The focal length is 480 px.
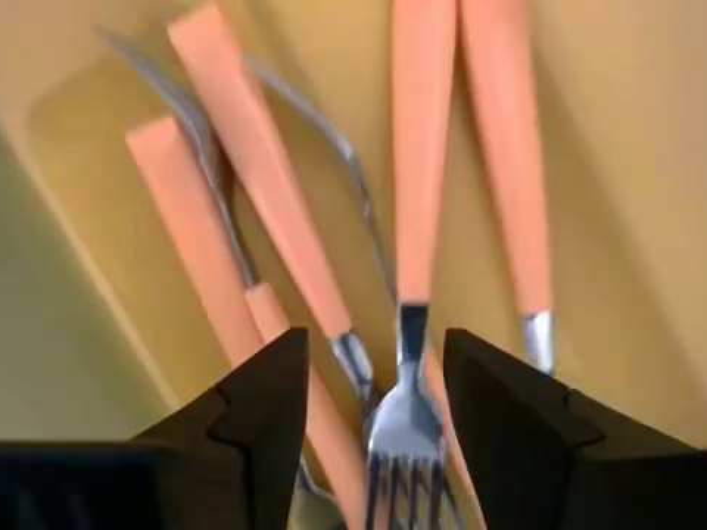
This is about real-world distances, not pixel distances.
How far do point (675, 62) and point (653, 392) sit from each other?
0.114 m

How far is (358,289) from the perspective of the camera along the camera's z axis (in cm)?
17.2

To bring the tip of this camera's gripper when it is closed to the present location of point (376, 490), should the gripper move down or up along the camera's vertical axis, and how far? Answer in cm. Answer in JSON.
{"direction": "down", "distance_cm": 6.3}

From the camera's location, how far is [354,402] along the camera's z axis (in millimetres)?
174

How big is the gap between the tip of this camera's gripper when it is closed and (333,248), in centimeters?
6.7

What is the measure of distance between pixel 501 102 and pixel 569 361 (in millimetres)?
95

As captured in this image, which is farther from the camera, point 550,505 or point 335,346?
point 335,346

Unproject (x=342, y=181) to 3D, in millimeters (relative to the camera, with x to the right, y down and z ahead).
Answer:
(-4, -29, 167)

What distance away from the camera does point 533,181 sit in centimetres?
15.7

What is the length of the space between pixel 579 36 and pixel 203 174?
13.3 centimetres

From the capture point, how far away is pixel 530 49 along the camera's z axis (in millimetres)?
161

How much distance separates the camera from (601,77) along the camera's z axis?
0.532 feet

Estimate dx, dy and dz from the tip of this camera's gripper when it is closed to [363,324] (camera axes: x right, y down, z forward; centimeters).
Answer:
(-0.2, 0.3, 6.4)

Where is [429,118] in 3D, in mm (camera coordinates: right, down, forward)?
(24, -47, 153)

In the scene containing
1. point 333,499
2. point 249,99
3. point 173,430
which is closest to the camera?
point 173,430

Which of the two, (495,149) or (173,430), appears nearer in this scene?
(173,430)

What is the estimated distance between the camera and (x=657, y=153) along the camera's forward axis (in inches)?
6.50

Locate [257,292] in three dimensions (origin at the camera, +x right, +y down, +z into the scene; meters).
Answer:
(-0.033, 0.009, 0.163)

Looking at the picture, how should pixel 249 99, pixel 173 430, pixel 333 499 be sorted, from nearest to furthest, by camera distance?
pixel 173 430, pixel 249 99, pixel 333 499

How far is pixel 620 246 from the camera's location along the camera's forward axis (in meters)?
0.170

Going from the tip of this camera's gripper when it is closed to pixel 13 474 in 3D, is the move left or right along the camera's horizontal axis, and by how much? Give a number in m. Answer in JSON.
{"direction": "left", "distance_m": 0.030}

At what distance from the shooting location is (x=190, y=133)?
0.158 meters

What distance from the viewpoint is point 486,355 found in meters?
0.090

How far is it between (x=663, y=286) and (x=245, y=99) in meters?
0.158

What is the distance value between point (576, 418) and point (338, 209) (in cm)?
11.5

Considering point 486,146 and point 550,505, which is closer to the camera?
point 550,505

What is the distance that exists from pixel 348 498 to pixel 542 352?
88 millimetres
